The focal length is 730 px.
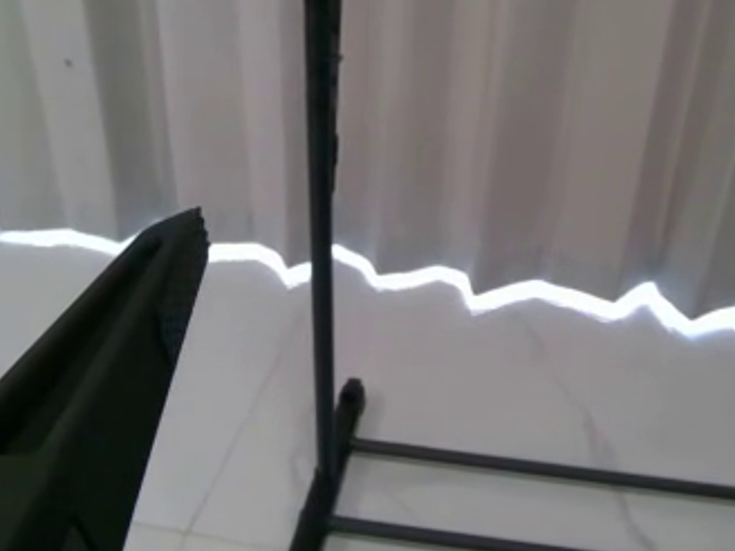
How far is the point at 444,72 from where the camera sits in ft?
3.90

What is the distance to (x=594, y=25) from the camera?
109.6 cm

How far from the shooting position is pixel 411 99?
1.21 meters

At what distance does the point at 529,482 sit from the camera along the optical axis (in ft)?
3.38

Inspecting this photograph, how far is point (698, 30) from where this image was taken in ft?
3.49

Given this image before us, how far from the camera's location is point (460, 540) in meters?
0.94

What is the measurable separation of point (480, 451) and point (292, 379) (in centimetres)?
32.2

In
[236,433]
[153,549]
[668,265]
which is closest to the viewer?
[153,549]

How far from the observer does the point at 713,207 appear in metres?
1.17

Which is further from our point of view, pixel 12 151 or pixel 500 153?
pixel 12 151

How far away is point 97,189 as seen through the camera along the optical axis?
4.553 ft

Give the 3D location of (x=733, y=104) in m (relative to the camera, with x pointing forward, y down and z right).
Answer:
(1.097, -0.270, 0.577)

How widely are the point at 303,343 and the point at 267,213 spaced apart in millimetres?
248

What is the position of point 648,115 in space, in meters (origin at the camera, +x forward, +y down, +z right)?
(1.125, -0.256, 0.449)

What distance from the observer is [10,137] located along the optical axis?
137.9 centimetres

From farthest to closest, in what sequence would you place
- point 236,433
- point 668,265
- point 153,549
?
point 668,265 → point 236,433 → point 153,549

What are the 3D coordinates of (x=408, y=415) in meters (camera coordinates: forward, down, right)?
(1.140, 0.217, 0.067)

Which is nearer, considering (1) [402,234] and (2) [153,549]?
(2) [153,549]

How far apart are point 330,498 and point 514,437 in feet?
1.00

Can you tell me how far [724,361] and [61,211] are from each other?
1251 millimetres

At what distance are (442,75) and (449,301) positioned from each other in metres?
0.41

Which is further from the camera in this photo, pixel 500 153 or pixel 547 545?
pixel 500 153

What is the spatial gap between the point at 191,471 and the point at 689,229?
2.914 feet
